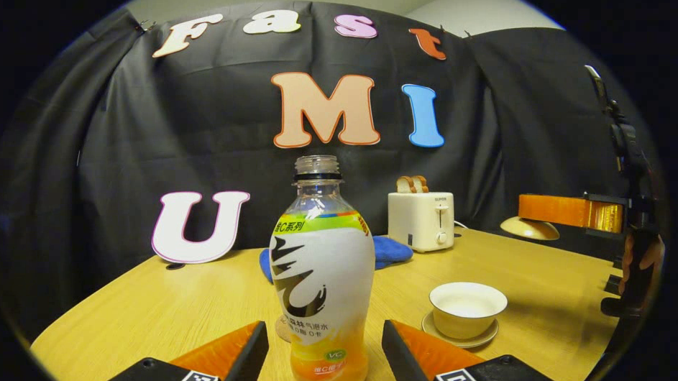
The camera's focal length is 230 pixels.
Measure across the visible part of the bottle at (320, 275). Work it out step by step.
Physical span ~ 5.6 cm
Edge pixels: (272, 278), (373, 273)
Span in pixels = sqrt((373 - 272)**2 + (278 - 273)**2) = 101 px
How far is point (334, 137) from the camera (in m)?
0.69
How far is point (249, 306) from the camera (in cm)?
30.2
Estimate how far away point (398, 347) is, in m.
0.11
